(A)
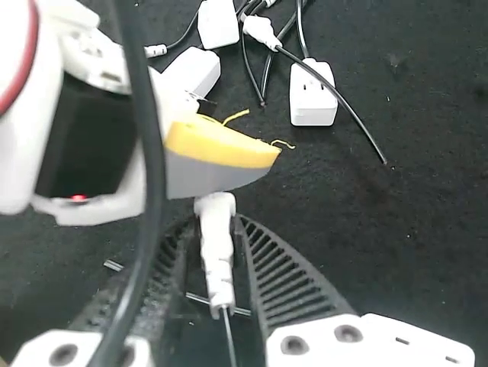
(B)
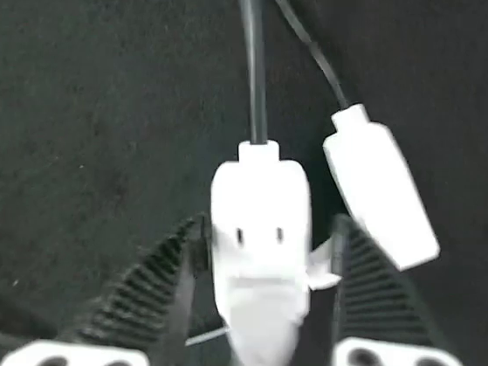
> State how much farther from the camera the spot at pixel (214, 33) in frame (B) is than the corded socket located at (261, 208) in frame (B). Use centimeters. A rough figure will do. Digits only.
3
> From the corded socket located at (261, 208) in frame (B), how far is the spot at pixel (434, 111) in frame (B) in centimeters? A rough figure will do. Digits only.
8
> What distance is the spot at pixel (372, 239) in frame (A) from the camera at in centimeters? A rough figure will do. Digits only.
20
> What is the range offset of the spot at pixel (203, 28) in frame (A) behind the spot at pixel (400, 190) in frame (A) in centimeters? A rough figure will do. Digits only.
5
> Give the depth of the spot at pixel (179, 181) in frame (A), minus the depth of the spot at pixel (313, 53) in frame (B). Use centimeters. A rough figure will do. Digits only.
-4
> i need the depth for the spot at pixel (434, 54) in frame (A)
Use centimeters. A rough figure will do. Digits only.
28
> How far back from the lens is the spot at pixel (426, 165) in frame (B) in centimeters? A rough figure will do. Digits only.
15
